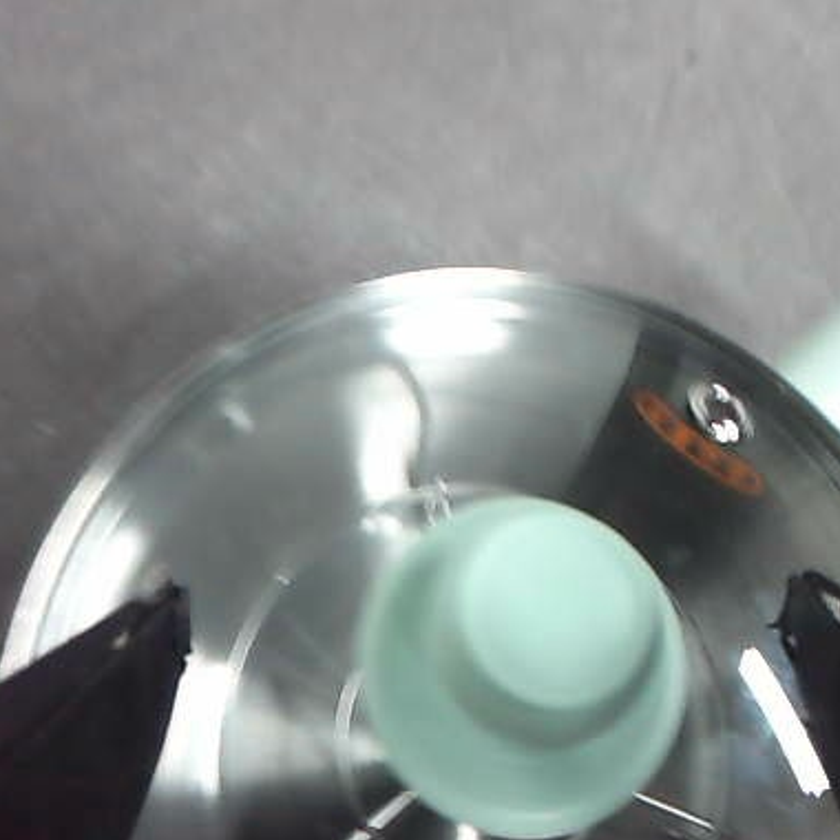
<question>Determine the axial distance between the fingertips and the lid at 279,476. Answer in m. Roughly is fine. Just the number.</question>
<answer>0.07</answer>
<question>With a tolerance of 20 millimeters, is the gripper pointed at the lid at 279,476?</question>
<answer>no</answer>
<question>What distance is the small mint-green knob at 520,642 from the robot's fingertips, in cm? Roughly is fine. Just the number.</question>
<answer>1</answer>
